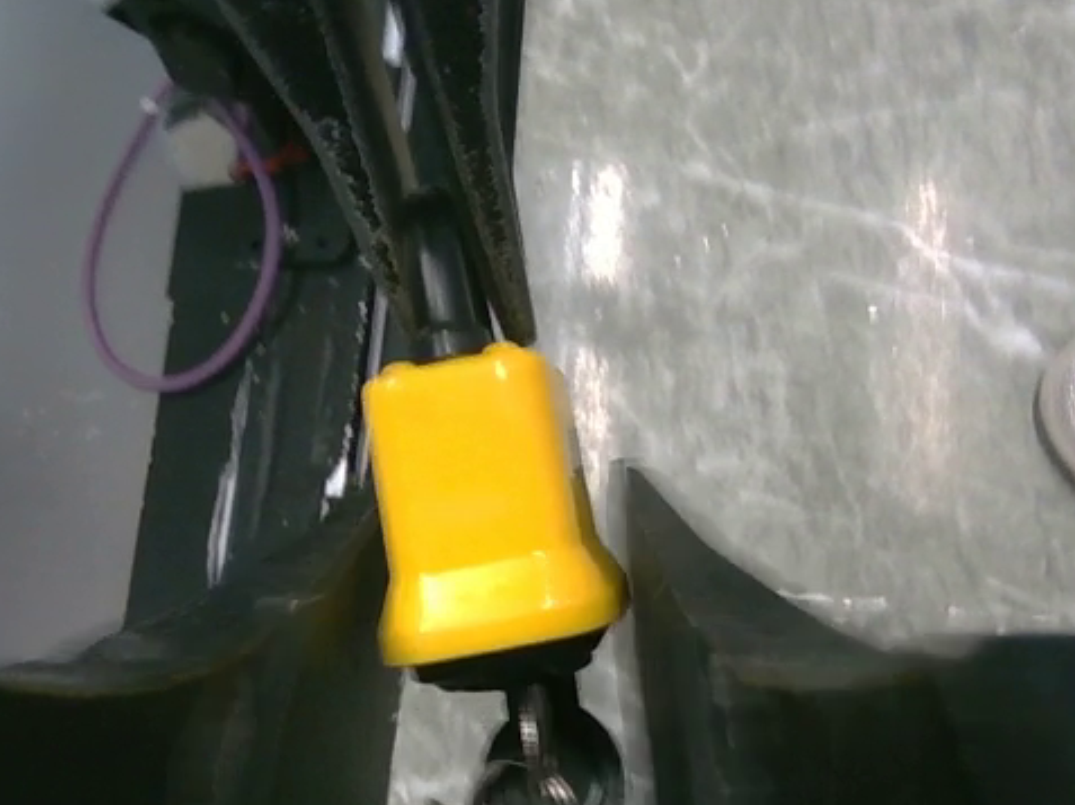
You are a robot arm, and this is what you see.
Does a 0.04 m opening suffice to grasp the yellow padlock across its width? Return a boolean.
true
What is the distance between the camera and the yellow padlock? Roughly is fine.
Roughly 0.10 m from the viewpoint.
